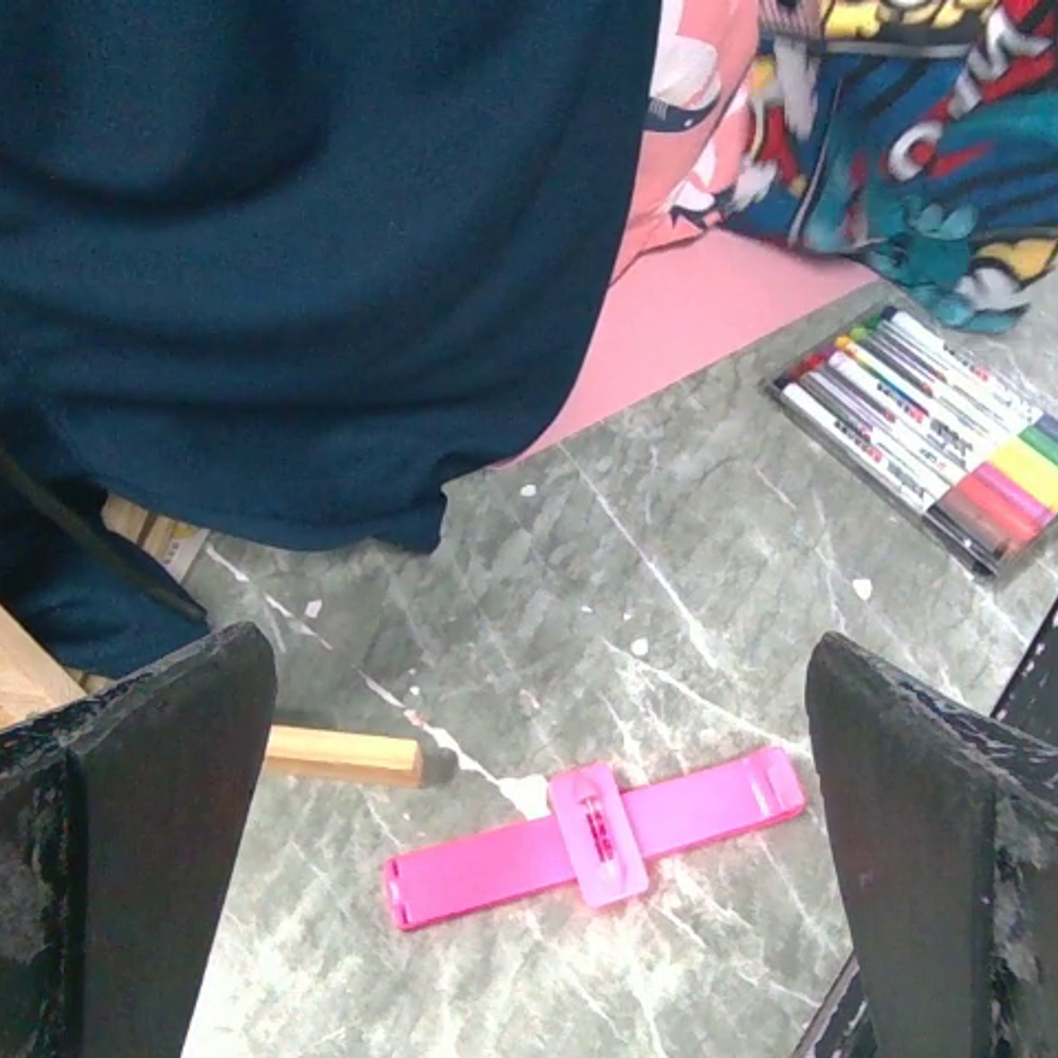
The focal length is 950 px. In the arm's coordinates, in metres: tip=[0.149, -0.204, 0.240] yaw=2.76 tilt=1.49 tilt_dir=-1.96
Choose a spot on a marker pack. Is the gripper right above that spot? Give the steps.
Marker pack: at (946, 433)
Spot straight below the gripper: (525, 951)
Gap right in the image ≈ 0.198 m
Gap up in the image ≈ 0.237 m
Image right, in the arm's axes = (cos(yaw), sin(yaw)) = (cos(2.76), sin(2.76)) = (-0.928, 0.372)
Image up, in the arm's axes = (-sin(yaw), cos(yaw)) = (-0.372, -0.928)
Move = gap right × image right + gap up × image up = 0.198 × (-0.928, 0.372) + 0.237 × (-0.372, -0.928) = (-0.272, -0.146) m
Target = tip + move = (0.149, -0.204) + (-0.272, -0.146) = (-0.123, -0.350) m
Length of the move = √((-0.272)² + (-0.146)²) = 0.309 m
Lined up (within 0.02 m)? 0.309 ≥ 0.02, so no
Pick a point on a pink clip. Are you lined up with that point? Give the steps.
Pink clip: at (594, 834)
Spot straight below the gripper: (525, 951)
Gap right in the image ≈ 0.024 m
Gap up in the image ≈ 0.038 m
Image right, in the arm's axes = (cos(yaw), sin(yaw)) = (cos(2.76), sin(2.76)) = (-0.928, 0.372)
Image up, in the arm's axes = (-sin(yaw), cos(yaw)) = (-0.372, -0.928)
Move = gap right × image right + gap up × image up = 0.024 × (-0.928, 0.372) + 0.038 × (-0.372, -0.928) = (-0.036, -0.026) m
Target = tip + move = (0.149, -0.204) + (-0.036, -0.026) = (0.113, -0.230) m
Length of the move = √((-0.036)² + (-0.026)²) = 0.044 m
Lined up (within 0.02 m)? 0.044 ≥ 0.02, so no
